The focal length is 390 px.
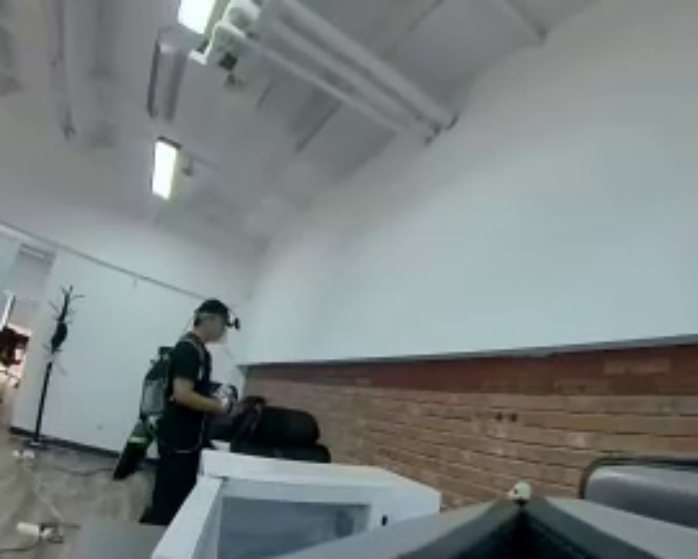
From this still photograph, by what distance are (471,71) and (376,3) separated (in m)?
0.684

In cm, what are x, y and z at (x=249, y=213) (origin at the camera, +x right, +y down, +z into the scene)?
(-122.8, -79.7, 508.0)

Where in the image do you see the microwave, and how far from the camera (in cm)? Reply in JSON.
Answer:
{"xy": [290, 518], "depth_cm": 92.5}

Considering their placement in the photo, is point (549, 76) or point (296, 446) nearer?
point (549, 76)

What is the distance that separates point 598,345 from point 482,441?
0.645 m

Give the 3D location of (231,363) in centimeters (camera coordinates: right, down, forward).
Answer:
(-158.2, 107.7, 541.2)

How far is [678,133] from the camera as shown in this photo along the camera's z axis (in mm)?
869

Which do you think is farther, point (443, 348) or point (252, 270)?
point (252, 270)

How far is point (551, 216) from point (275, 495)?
1195 mm

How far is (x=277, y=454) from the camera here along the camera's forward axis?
6.318ft

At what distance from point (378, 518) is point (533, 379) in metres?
0.796

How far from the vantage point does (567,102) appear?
1378 millimetres

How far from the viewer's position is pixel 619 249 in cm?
95.2

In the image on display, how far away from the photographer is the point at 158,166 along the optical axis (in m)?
3.878

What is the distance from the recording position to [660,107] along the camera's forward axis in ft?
3.133

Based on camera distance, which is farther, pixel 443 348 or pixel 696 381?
pixel 443 348

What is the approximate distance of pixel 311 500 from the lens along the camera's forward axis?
0.702 meters

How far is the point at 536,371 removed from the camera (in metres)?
1.237
